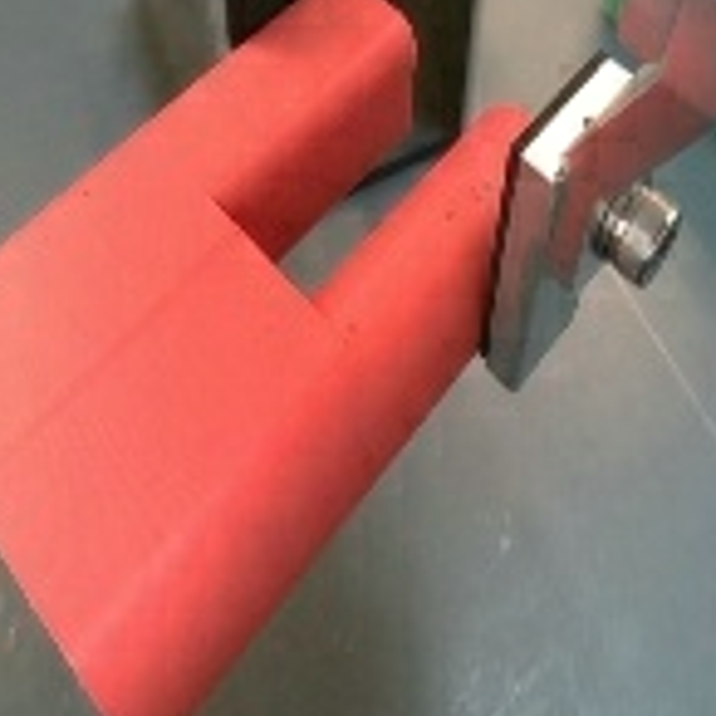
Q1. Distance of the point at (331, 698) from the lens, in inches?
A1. 8.2 in

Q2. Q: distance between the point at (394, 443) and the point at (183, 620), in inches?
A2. 1.7 in

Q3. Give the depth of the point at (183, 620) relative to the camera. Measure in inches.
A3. 4.2 in

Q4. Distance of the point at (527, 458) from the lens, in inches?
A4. 9.5 in

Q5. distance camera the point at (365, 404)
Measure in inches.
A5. 4.8 in

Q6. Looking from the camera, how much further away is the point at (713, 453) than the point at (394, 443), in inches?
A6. 4.4 in

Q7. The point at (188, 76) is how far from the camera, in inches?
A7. 10.8 in

